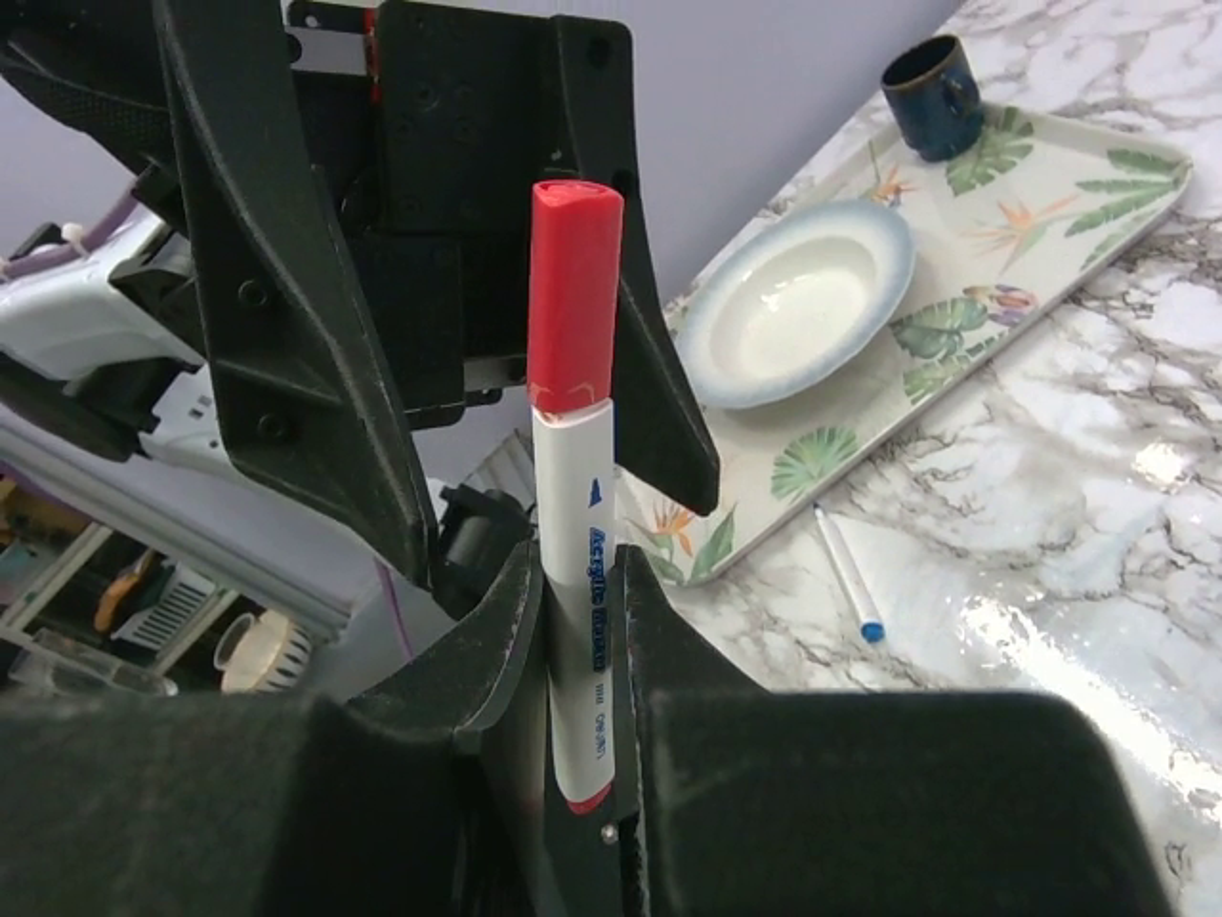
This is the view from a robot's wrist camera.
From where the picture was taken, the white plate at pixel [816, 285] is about 24.4 in away.
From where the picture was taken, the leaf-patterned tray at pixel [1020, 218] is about 21.2 in away.
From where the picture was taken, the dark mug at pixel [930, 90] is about 22.9 in away.
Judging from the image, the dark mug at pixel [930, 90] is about 3.7 in long.
